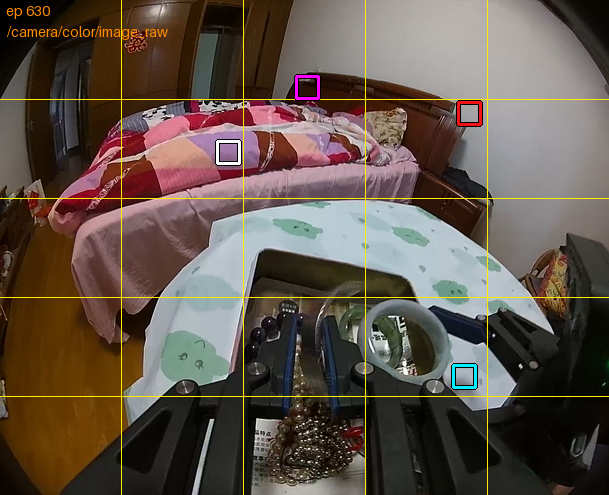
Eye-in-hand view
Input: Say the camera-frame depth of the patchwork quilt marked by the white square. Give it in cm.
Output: 68.8cm
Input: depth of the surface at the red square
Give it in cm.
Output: 117.7cm
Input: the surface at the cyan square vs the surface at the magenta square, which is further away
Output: the surface at the magenta square
